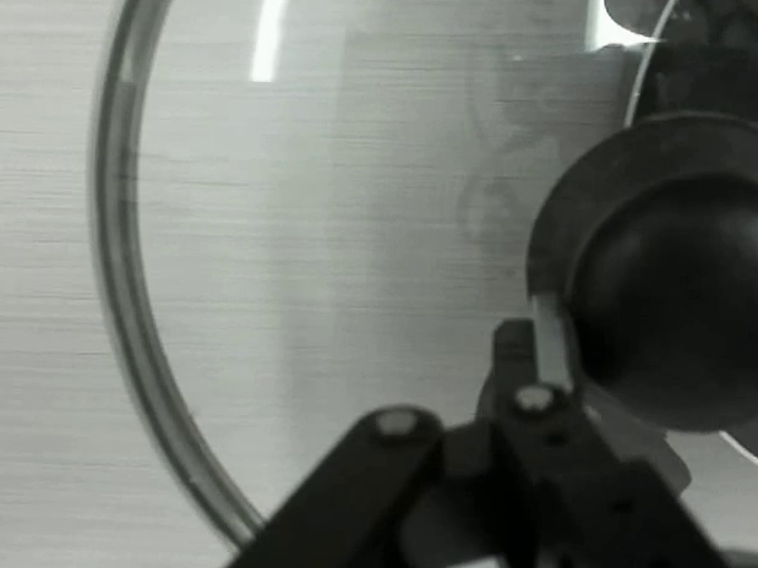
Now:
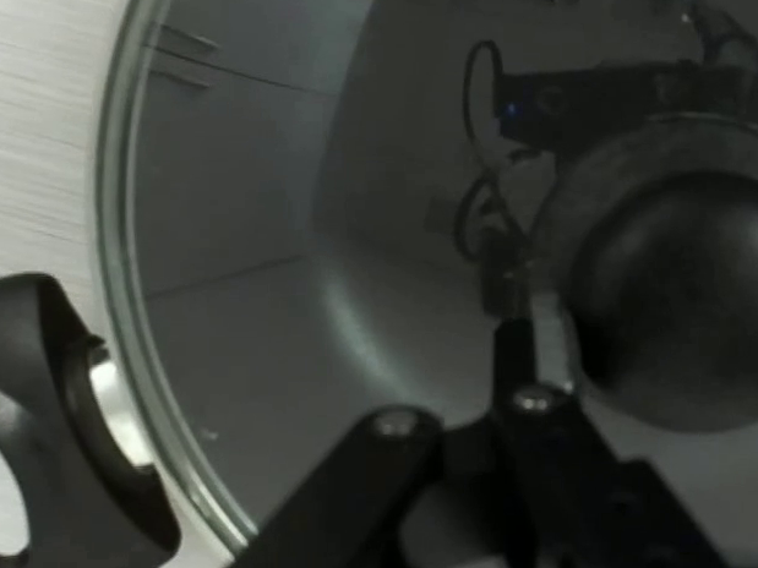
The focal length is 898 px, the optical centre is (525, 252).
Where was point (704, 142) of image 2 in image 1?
moved
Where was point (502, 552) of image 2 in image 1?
on the gripper
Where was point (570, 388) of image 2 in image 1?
on the gripper
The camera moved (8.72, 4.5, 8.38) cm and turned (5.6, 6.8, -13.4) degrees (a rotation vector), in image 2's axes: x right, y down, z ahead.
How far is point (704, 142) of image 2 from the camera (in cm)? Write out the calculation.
Match in image 1: it moved, so can't triangulate
Estimated depth ≈ 16.5 cm
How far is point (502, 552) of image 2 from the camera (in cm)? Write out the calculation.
Match in image 1: it moves with the camera, so can't triangulate
Estimated depth ≈ 12.3 cm
